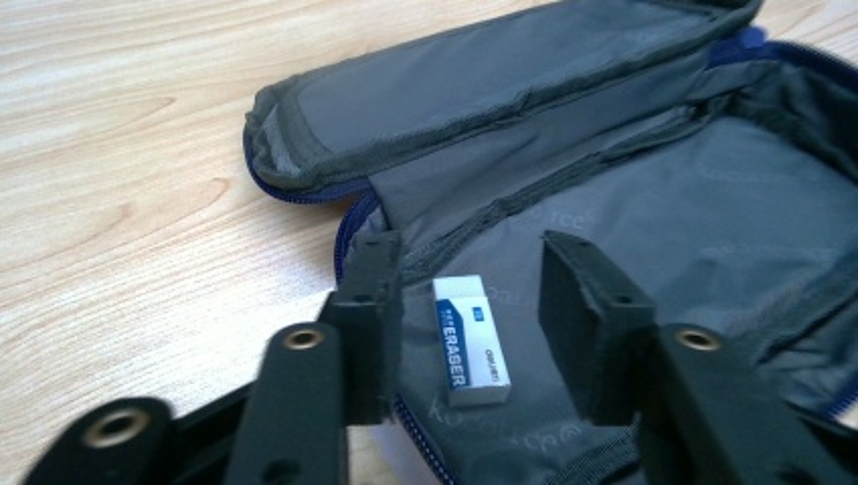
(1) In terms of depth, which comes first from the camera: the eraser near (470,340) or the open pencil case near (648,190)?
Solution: eraser
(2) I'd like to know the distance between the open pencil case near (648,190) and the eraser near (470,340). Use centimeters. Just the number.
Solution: 10.5
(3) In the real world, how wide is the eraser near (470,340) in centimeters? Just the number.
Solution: 1.7
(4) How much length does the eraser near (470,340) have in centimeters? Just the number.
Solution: 4.2
